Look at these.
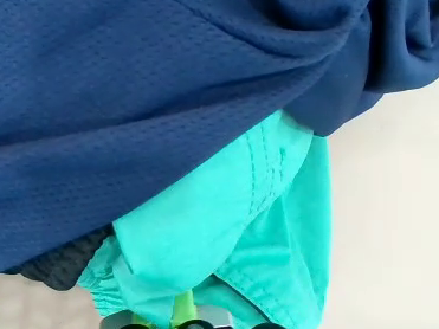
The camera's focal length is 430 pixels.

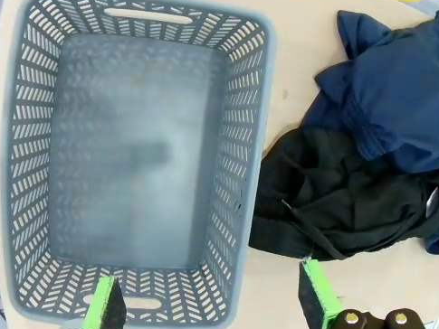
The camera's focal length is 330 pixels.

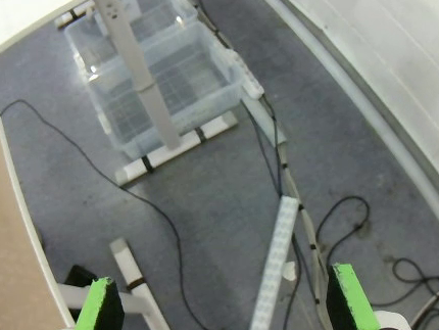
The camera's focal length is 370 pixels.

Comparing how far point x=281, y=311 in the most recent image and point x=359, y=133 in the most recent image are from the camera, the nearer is point x=281, y=311 in the most recent image.
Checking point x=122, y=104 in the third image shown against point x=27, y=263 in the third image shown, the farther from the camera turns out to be point x=122, y=104 in the third image shown.
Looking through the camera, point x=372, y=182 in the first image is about 26.7 centimetres away.
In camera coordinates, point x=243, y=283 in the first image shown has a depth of 15.0 centimetres.
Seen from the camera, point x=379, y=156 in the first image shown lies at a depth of 26.8 centimetres.
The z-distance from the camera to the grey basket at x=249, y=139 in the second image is 29.4 centimetres.
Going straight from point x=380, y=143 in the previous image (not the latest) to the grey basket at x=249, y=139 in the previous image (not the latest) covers 17.4 centimetres.
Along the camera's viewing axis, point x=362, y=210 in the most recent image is 122.1 centimetres out.
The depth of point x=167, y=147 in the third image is 137.3 centimetres.
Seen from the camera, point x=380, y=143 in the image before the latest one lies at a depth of 35.5 centimetres.
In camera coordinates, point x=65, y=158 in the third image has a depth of 144.2 centimetres.
